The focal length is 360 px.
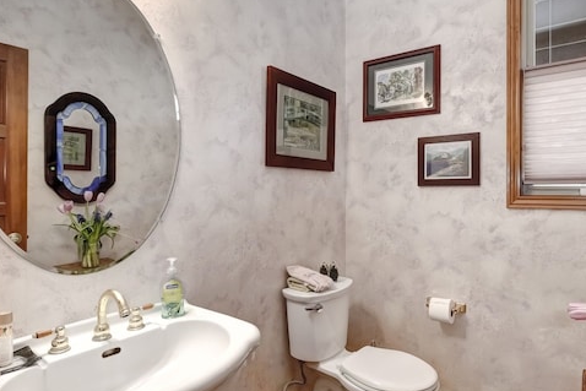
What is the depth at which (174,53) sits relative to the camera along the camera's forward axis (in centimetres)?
137

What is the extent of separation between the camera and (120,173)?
1254 millimetres

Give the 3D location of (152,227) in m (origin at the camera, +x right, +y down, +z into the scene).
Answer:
(-0.49, 0.11, 1.31)

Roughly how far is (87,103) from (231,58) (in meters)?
0.62

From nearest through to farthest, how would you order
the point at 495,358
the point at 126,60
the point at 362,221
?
1. the point at 126,60
2. the point at 495,358
3. the point at 362,221

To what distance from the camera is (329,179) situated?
2.14 meters

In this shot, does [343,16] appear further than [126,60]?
Yes

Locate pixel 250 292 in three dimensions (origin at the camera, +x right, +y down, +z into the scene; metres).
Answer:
(-0.19, 0.44, 1.68)

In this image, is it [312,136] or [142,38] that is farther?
[312,136]

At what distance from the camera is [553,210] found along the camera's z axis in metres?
1.60

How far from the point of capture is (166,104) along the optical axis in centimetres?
135

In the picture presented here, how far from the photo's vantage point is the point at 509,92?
66.6 inches

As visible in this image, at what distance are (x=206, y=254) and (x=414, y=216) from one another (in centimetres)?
116

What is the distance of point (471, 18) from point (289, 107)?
1046 millimetres

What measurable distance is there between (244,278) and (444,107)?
1360 mm

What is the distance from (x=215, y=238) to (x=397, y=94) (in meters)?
1.31

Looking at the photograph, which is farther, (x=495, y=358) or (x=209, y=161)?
(x=495, y=358)

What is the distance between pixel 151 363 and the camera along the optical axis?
1.16 metres

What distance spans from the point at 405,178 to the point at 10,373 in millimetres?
1804

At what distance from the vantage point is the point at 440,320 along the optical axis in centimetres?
182

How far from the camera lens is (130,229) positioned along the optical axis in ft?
4.15

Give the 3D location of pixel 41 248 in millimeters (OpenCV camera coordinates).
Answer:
(-708, 148, 1080)

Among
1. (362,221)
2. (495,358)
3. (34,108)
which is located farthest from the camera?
(362,221)
